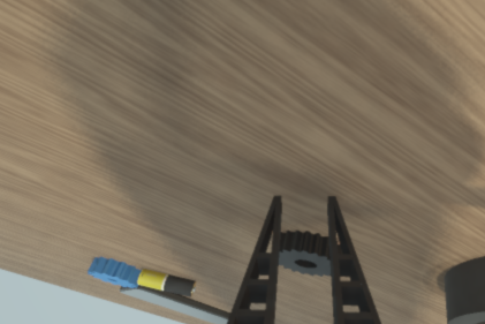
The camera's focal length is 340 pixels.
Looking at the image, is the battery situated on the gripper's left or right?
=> left
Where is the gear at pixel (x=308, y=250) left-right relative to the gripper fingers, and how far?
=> right by 0.3 cm
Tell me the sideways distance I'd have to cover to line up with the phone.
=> left by 13.8 cm
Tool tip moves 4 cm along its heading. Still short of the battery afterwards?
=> yes
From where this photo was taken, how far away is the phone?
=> about 39.6 cm
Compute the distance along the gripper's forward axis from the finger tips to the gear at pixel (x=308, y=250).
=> about 0.5 cm
